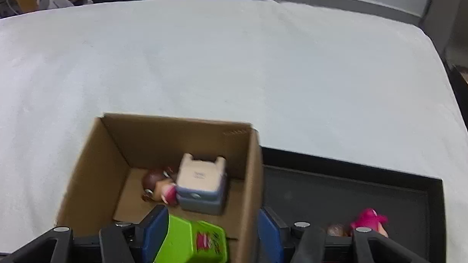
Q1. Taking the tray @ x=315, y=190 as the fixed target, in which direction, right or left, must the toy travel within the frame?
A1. right

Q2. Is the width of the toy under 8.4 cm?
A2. Yes

